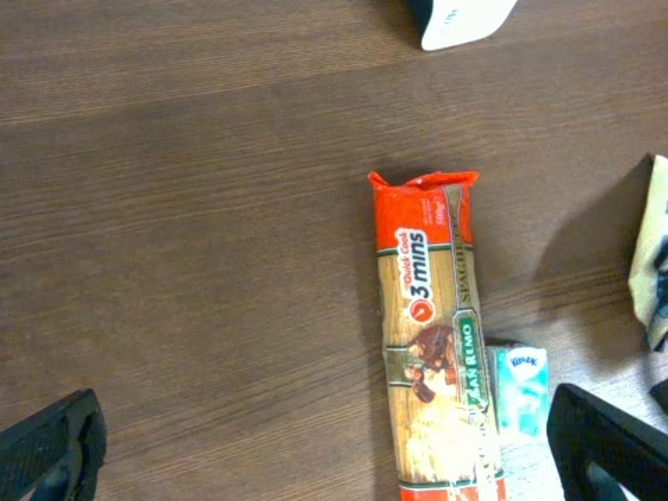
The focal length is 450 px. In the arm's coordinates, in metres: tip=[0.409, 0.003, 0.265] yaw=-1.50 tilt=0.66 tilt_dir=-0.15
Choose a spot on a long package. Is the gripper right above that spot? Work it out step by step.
Long package: at (434, 346)
Going straight down, the gripper lands at: (268, 355)
Gap right in the picture ~ 0.126 m
Gap up in the picture ~ 0.008 m
Picture right, in the arm's axes = (cos(yaw), sin(yaw)) = (cos(-1.50), sin(-1.50)) = (0.071, -0.997)
Picture up, in the arm's axes = (-sin(yaw), cos(yaw)) = (0.997, 0.071)
Move = gap right * picture right + gap up * picture up = 0.126 * (0.071, -0.997) + 0.008 * (0.997, 0.071) = (0.017, -0.125) m
New position = tip + move = (0.409, 0.003) + (0.017, -0.125) = (0.426, -0.122) m
Length of the move = sqrt(0.017**2 + (-0.125)**2) = 0.126 m
Lined up (within 0.02 m)? 0.126 >= 0.02, so no
